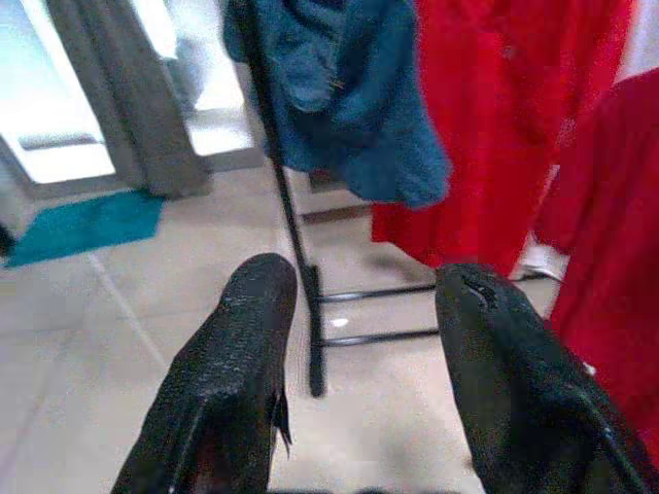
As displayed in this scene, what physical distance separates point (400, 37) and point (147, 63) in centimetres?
89.0

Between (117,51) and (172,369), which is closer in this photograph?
(172,369)

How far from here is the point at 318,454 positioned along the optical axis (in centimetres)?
79.6

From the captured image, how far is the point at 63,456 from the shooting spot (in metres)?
0.84

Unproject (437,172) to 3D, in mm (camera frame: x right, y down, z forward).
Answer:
(159, -112, 632)

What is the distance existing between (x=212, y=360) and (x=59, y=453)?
1036 mm

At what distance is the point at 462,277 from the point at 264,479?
0.174 feet

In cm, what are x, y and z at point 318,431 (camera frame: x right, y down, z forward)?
(-2.7, 36.9, 82.7)

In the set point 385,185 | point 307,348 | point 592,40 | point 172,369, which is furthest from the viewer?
point 307,348

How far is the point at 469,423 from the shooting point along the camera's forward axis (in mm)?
80

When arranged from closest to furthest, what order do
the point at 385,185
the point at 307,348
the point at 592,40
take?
the point at 592,40 < the point at 385,185 < the point at 307,348

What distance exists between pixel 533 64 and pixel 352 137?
27.1 cm

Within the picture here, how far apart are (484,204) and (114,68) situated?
3.395 feet

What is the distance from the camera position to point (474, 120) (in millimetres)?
656

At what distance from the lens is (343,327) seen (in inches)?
39.35

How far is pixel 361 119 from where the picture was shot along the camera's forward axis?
1.985 ft

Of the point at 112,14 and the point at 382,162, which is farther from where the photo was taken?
the point at 112,14

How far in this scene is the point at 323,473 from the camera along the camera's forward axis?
30.36 inches

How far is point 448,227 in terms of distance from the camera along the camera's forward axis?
79.0cm

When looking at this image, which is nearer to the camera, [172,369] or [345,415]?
[172,369]

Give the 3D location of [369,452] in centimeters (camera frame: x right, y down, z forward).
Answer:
(7.0, 39.3, 79.0)

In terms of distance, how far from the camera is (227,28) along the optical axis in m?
0.66

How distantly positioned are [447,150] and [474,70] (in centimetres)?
13.4
